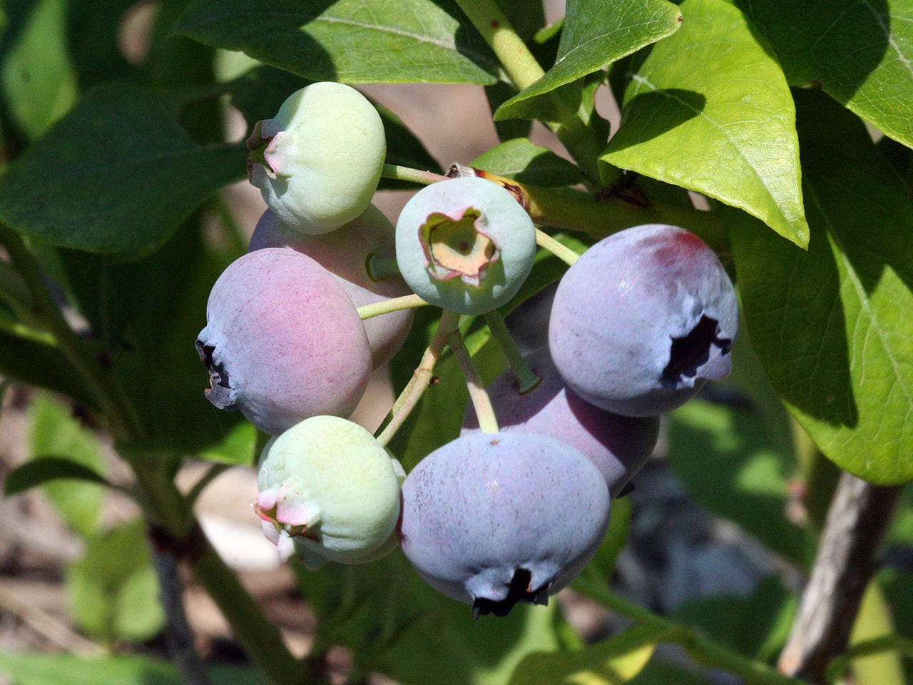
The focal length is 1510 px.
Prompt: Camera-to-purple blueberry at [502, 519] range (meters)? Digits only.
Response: 0.111

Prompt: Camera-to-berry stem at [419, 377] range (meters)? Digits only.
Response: 0.122

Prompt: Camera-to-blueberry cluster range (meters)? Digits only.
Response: 0.111

